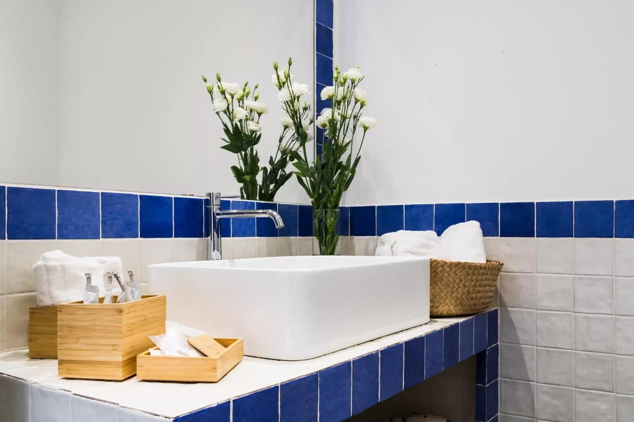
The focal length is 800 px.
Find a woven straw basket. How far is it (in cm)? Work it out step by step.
Pixel: (461, 287)
Opposite edges: (429, 295), (499, 274)
Span in the image = sqrt((499 - 429)^2 + (295 - 274)^2) = 73 px
Real span ≈ 16.8 cm
Depth = focal length * real span / span in the image = 800 * 16.8 / 73 = 184.1 cm
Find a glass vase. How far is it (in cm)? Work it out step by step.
Pixel: (326, 232)
Opposite edges: (326, 209), (326, 254)
Span in the image = 254 - 209 = 45 px
Real span ≈ 12.0 cm
Depth = focal length * real span / span in the image = 800 * 12.0 / 45 = 213.3 cm
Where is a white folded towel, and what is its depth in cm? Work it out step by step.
Pixel: (70, 276)
Opposite edges: (35, 284), (122, 265)
Span in the image = sqrt((122 - 35)^2 + (284 - 265)^2) = 89 px
Real span ≈ 15.5 cm
Depth = focal length * real span / span in the image = 800 * 15.5 / 89 = 139.3 cm
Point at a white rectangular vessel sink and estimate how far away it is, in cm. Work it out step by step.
Pixel: (296, 300)
Opposite edges: (149, 292), (427, 300)
Span in the image = sqrt((427 - 149)^2 + (300 - 292)^2) = 278 px
Real span ≈ 50.7 cm
Depth = focal length * real span / span in the image = 800 * 50.7 / 278 = 145.9 cm
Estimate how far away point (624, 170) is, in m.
1.893
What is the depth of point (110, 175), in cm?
161.4
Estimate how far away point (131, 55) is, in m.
1.678
